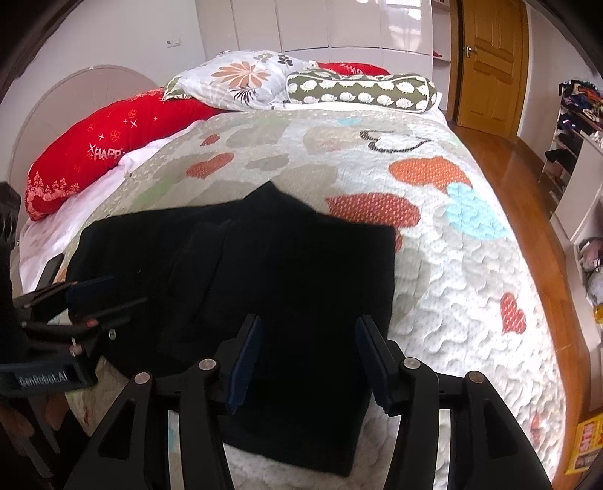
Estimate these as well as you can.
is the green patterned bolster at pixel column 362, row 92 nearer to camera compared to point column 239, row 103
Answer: Yes
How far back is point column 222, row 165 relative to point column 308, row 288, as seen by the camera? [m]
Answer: Approximately 0.191m
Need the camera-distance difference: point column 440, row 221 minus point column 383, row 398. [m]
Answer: Approximately 0.137m
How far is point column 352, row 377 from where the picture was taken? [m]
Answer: Approximately 0.114m
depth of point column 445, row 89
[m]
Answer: Approximately 1.601m
